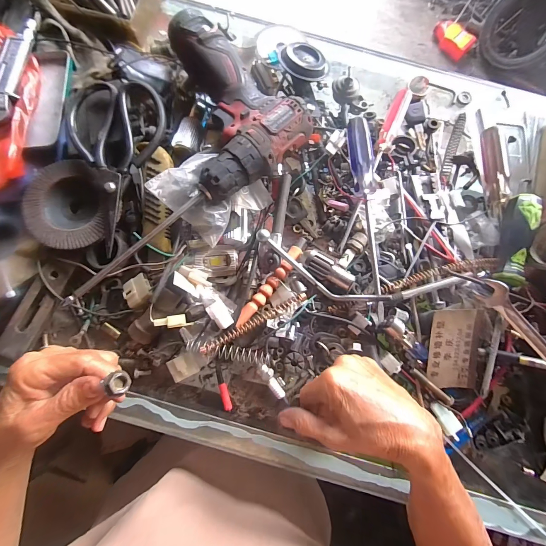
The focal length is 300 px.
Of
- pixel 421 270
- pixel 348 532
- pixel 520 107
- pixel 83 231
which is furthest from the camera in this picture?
pixel 348 532

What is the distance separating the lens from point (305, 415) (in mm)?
281

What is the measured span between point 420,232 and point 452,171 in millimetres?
100

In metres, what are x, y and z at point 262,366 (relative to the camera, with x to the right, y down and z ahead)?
(-0.012, 0.100, 0.323)

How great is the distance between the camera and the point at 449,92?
410 mm

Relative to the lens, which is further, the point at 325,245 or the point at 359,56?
the point at 359,56

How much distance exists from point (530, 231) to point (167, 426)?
1.468 feet

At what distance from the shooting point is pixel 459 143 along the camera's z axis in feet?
1.274

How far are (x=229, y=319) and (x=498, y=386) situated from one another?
309 millimetres

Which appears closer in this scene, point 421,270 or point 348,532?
point 421,270

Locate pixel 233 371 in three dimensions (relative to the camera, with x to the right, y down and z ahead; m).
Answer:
(-0.045, 0.111, 0.336)

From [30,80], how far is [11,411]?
1.206 ft

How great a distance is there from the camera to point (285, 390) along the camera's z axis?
0.332 metres

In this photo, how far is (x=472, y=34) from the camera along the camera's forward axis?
1.677 metres

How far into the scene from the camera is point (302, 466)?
1.077 feet

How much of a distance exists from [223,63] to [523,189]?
0.400 meters

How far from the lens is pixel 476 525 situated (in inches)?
10.44

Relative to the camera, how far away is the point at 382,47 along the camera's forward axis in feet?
5.589

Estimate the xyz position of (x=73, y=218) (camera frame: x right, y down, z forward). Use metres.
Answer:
(-0.217, -0.060, 0.326)

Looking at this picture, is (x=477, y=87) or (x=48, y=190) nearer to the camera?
(x=48, y=190)

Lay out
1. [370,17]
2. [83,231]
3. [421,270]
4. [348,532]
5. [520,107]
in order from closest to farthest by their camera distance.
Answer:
[83,231] → [421,270] → [520,107] → [348,532] → [370,17]

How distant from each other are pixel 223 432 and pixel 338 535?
124.9 cm

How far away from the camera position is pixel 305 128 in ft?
1.080
